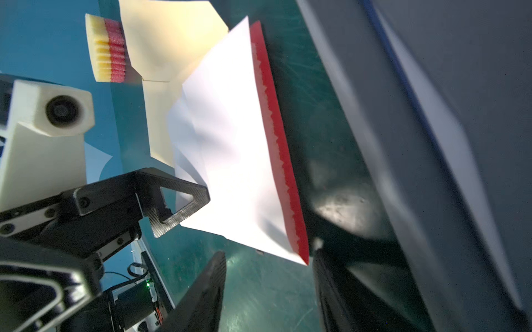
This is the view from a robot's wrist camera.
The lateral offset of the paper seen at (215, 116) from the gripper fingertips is 4 cm to the left.
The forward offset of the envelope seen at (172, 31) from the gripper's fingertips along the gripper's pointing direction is 12 cm.
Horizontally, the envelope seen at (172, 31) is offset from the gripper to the left.
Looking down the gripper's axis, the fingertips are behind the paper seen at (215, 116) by 7 cm.
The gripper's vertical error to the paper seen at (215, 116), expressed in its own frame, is 5 cm up.
